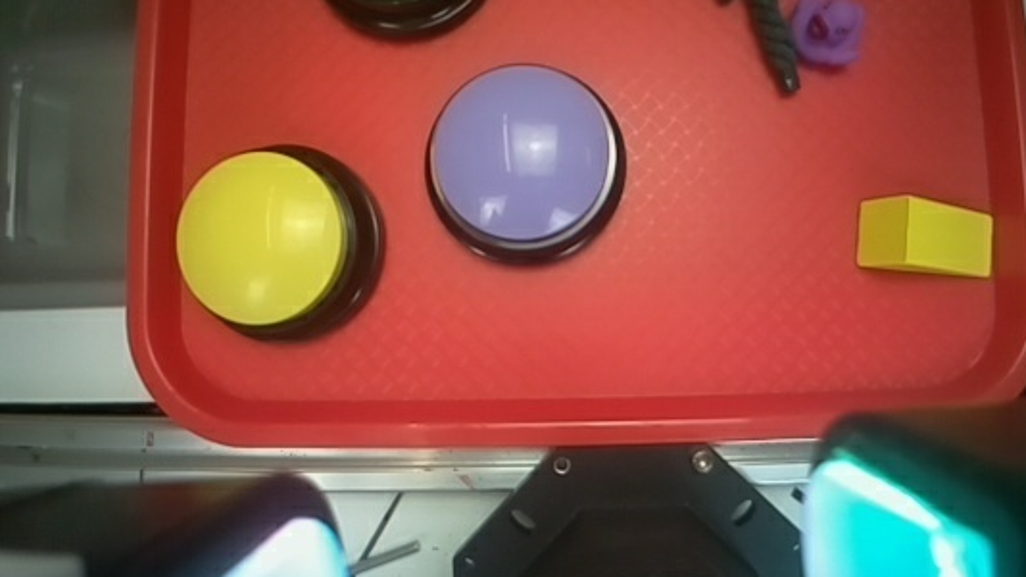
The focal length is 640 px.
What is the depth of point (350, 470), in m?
0.283
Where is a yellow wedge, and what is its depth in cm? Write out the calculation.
Position in the image: (925, 235)
Edge pixels: (922, 272), (929, 199)
Apparent size = √((929 - 922)² + (272 - 199)²) = 73 px
Actual size ≈ 3.2 cm
Distance from the camera = focal length · actual size / apparent size = 640 · 3.2 / 73 = 28.1 cm
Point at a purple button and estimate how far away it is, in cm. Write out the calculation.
Position in the image: (523, 156)
Edge pixels: (429, 162), (617, 162)
Apparent size = 617 - 429 = 188 px
Actual size ≈ 7.7 cm
Distance from the camera = focal length · actual size / apparent size = 640 · 7.7 / 188 = 26.2 cm
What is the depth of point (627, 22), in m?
0.296
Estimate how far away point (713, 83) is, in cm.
29.6
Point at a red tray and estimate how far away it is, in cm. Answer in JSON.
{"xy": [673, 333], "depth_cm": 29.0}
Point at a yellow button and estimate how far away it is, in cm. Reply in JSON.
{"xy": [266, 235], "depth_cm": 24.8}
